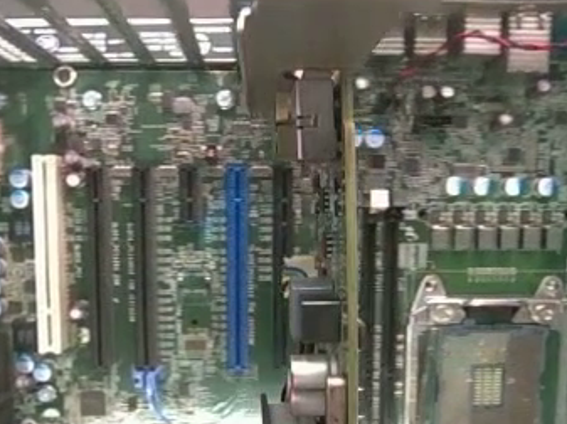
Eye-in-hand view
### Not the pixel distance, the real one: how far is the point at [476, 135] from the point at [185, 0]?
About 6.0 inches

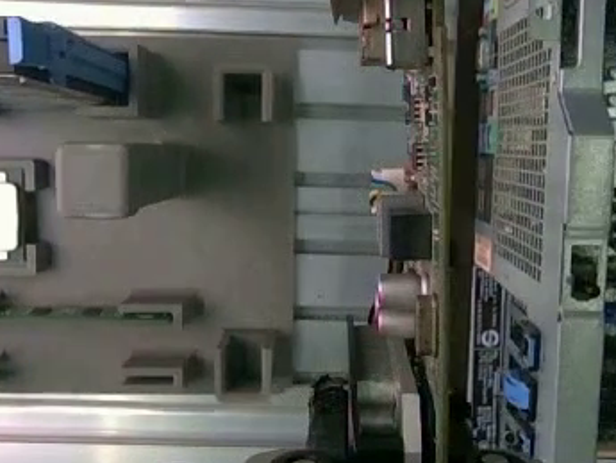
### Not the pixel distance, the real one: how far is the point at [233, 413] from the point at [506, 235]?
About 8.0 inches

